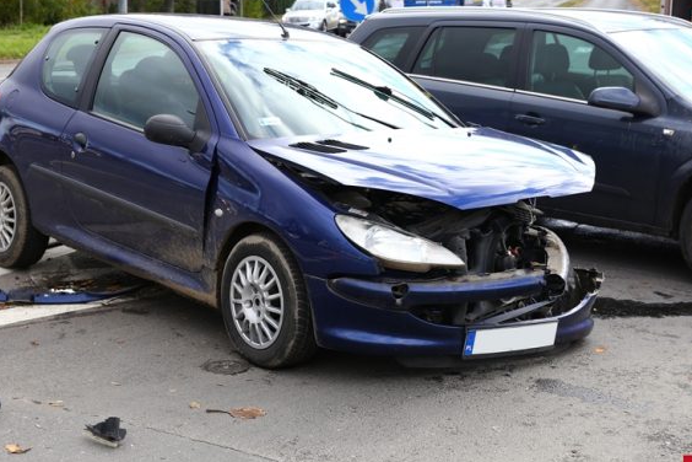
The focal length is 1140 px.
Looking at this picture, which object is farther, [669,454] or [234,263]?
[234,263]

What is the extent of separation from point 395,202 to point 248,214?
0.72 meters

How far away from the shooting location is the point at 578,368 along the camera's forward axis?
574 cm

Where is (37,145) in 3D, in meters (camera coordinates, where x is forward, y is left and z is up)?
(7.12, 1.91, 0.53)

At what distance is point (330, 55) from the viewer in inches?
269

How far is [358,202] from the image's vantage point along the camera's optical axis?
5464mm

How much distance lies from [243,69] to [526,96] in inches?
116

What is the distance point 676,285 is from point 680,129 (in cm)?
104

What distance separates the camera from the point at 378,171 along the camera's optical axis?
5.41 metres

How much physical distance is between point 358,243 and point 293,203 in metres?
0.39

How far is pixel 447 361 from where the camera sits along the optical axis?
5397 millimetres

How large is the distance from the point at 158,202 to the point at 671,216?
11.7 ft

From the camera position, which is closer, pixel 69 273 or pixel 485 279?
pixel 485 279

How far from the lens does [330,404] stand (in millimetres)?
5162

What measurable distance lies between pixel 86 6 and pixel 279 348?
48.0m

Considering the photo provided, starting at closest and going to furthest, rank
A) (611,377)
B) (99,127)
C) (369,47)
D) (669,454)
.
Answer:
(669,454)
(611,377)
(99,127)
(369,47)

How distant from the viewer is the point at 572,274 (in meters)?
6.05

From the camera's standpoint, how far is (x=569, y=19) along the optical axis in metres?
8.40

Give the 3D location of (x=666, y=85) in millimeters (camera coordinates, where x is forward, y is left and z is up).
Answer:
(7788, -2198, 996)

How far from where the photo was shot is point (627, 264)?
8.29 metres

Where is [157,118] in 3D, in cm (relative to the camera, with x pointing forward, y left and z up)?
(600, 99, 59)

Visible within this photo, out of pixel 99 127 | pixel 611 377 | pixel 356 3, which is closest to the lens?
pixel 611 377

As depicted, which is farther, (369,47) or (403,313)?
(369,47)
